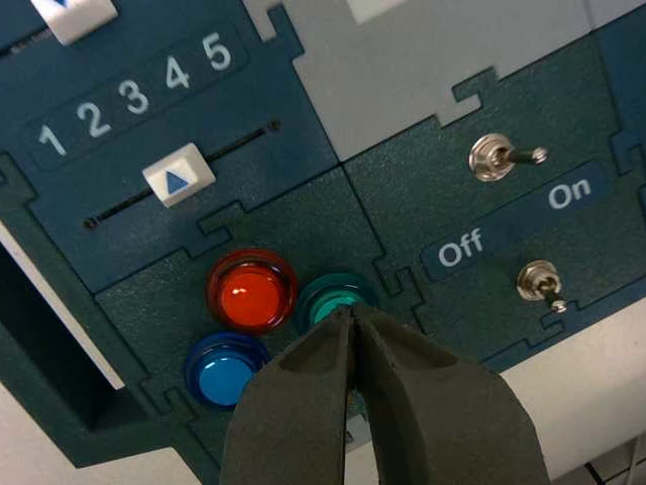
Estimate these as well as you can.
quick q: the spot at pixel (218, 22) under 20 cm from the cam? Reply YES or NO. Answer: YES
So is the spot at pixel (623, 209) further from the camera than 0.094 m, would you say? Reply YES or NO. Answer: YES
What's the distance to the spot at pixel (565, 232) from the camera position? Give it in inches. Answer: approximately 6.7 in
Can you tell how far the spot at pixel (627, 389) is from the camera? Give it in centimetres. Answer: approximately 30.4 cm
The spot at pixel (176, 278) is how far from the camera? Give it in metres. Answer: approximately 0.156 m
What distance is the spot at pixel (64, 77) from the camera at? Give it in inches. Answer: approximately 5.3 in
